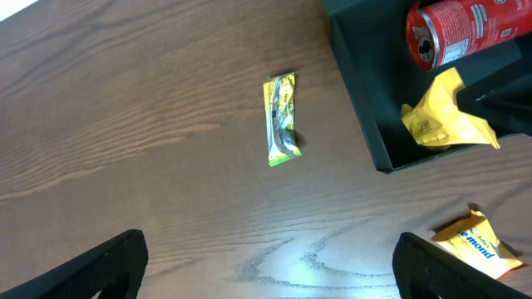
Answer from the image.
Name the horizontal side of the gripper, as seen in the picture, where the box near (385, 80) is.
right
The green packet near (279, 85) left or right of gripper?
right
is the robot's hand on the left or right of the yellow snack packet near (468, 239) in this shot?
left
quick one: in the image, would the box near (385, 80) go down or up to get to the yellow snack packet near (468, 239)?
down
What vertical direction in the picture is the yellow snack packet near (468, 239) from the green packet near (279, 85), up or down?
down
